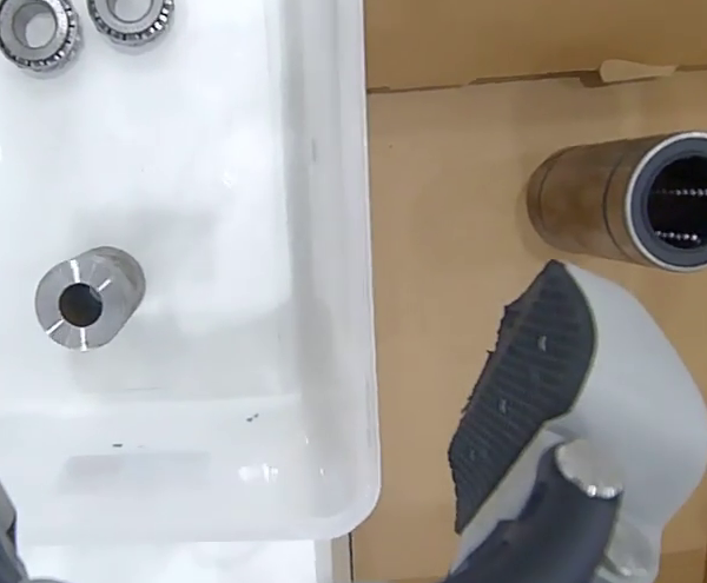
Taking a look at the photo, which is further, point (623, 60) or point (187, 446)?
point (623, 60)

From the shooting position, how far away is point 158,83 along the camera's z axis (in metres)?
0.244

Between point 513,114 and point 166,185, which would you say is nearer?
point 166,185

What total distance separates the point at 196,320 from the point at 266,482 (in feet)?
0.285

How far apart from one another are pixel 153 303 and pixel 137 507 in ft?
0.318

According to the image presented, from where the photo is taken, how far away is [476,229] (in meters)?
0.282

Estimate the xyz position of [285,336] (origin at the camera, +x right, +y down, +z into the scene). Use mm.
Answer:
(-35, 22, 277)

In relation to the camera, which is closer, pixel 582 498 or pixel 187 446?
pixel 582 498

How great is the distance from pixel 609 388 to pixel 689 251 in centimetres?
16.5

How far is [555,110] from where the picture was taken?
27.8 cm

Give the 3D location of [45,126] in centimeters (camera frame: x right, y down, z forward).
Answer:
(-14.4, -7.7, 23.6)

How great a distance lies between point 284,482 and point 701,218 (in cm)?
19.0

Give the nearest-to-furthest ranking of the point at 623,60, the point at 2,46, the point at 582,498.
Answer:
1. the point at 582,498
2. the point at 2,46
3. the point at 623,60

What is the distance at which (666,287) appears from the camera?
304 millimetres

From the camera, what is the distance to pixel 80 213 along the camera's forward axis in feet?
0.811

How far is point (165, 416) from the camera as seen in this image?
270 millimetres

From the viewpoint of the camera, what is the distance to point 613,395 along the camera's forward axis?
0.089 meters

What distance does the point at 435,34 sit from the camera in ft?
0.735

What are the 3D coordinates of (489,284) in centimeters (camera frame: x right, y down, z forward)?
(6.3, -0.4, 28.8)

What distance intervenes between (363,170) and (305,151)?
0.090 metres

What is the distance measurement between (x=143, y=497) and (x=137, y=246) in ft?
0.374

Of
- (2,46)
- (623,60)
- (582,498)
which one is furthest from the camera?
(623,60)

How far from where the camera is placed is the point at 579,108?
0.919ft
